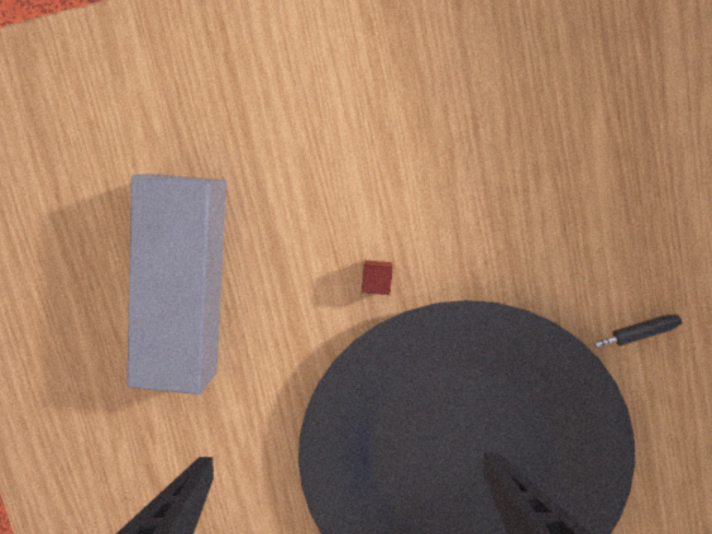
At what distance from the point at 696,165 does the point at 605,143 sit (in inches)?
2.25

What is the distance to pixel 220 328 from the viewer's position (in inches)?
14.57

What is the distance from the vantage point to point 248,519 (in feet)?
1.30

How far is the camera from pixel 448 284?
36.0 cm

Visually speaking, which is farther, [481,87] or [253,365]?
[253,365]

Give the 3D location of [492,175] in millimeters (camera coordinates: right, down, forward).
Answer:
(86, -58, 347)

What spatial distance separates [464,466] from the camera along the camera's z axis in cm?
37.9

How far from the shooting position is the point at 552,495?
37.9 cm

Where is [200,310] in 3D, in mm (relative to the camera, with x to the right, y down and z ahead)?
(-93, 26, 327)

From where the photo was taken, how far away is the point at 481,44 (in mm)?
333

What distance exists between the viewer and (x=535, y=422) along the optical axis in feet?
1.22

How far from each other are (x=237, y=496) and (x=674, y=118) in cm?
38.0

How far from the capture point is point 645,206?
348mm

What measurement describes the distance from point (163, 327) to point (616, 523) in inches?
12.58

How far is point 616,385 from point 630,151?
0.15 metres
